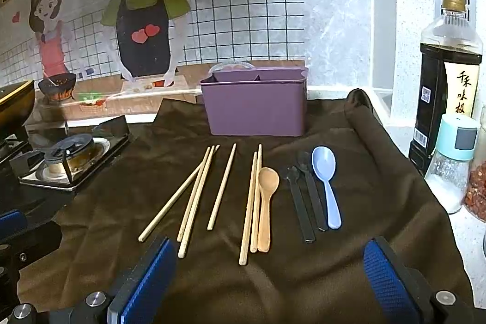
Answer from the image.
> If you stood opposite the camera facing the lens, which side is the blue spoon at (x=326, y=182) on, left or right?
left
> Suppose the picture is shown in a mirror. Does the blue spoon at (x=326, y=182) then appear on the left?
yes
